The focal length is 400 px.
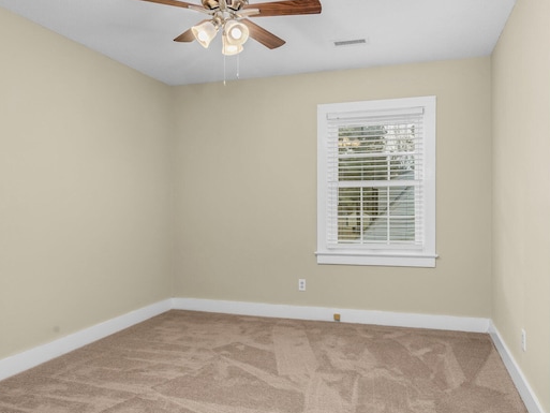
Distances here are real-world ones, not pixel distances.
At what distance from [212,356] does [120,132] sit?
2331mm

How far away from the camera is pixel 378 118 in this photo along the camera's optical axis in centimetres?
411

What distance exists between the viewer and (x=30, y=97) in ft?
10.3

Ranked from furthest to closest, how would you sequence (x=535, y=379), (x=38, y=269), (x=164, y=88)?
(x=164, y=88)
(x=38, y=269)
(x=535, y=379)

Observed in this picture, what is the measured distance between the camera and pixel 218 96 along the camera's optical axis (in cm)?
464

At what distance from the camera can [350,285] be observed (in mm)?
4161

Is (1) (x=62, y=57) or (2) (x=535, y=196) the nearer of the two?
(2) (x=535, y=196)

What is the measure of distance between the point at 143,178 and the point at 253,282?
1.63 meters

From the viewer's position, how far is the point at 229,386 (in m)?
2.71

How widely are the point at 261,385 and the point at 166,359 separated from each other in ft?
2.96

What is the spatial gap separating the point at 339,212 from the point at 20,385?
3.02 m

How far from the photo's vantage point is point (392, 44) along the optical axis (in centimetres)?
351

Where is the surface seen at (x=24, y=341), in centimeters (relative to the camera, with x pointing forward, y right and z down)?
(306, -186, 100)

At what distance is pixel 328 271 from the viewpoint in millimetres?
4230

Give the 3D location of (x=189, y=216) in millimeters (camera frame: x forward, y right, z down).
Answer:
(4768, -998, 114)

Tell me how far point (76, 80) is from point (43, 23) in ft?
1.62

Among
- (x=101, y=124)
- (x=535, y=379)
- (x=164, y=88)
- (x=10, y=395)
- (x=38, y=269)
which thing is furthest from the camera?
(x=164, y=88)

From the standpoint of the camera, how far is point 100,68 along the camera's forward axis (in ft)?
12.5

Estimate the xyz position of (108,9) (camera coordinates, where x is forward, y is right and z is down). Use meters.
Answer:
(2.96, -1.18, -1.41)

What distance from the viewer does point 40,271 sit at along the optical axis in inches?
126

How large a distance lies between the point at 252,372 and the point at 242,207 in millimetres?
2018

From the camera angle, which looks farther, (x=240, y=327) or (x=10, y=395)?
(x=240, y=327)
